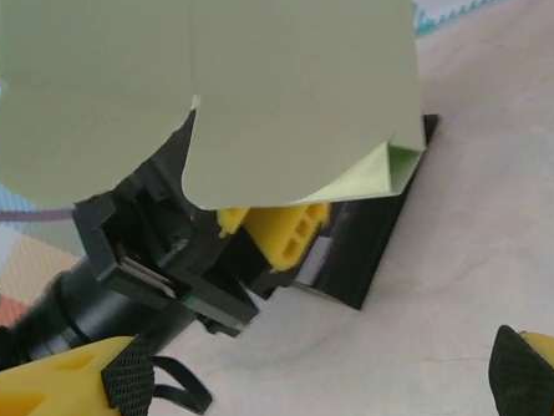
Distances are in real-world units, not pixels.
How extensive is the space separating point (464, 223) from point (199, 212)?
0.718ft

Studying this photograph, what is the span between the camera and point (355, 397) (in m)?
0.341

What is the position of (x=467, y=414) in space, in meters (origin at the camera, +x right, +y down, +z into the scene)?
(0.108, 0.116, 0.275)

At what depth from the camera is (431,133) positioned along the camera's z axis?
1.331 ft

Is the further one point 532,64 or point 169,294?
point 532,64

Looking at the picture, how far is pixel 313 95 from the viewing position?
0.473 feet

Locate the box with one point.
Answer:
[194, 25]

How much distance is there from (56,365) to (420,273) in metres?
0.301

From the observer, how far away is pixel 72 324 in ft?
0.686

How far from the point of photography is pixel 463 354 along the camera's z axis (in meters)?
0.293

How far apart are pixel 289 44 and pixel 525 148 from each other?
0.253 metres

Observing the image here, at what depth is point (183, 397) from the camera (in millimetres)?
224

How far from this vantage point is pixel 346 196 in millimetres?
184

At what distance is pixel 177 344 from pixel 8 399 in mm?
512

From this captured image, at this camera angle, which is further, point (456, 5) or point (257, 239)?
point (456, 5)

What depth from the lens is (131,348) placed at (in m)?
0.089

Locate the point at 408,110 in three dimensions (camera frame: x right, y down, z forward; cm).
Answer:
(5.1, -3.8, 18.5)

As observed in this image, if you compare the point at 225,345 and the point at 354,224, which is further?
the point at 225,345
